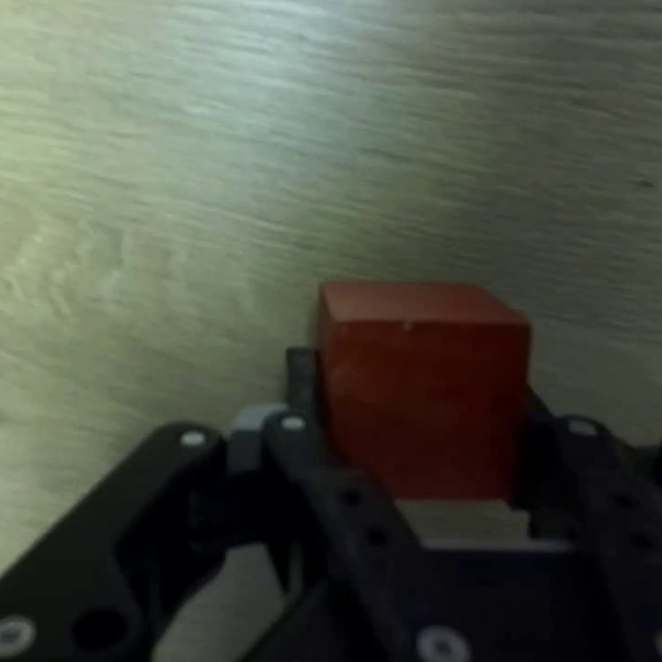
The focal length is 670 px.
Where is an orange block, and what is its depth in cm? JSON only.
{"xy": [424, 341], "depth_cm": 14.2}
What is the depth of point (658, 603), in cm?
7.5
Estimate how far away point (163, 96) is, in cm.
19.5
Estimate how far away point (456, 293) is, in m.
0.176
